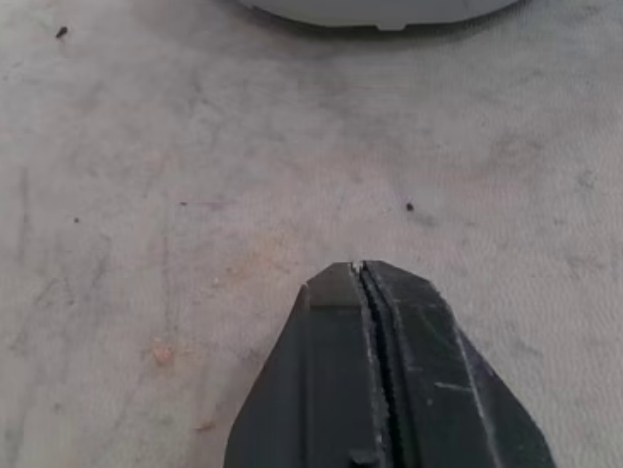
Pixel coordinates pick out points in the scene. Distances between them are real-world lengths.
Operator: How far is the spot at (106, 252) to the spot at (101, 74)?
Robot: 1.8 inches
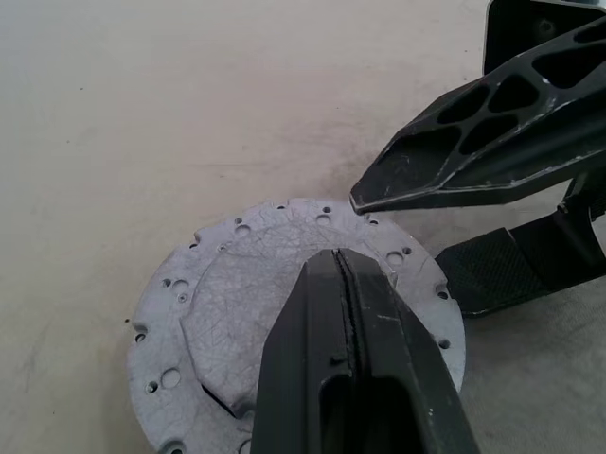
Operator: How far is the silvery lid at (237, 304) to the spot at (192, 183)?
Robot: 3.6 inches
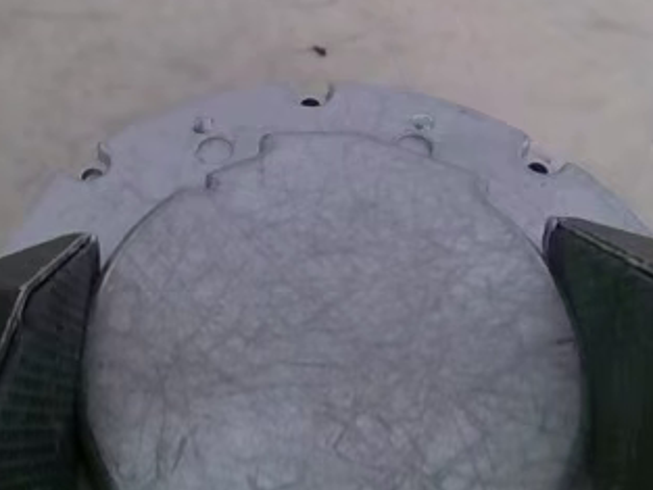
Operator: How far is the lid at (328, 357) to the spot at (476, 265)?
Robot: 0.9 inches
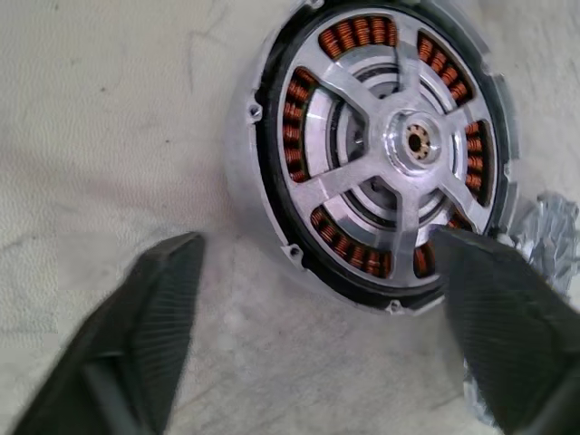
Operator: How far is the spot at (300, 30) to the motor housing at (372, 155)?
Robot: 1.6 inches
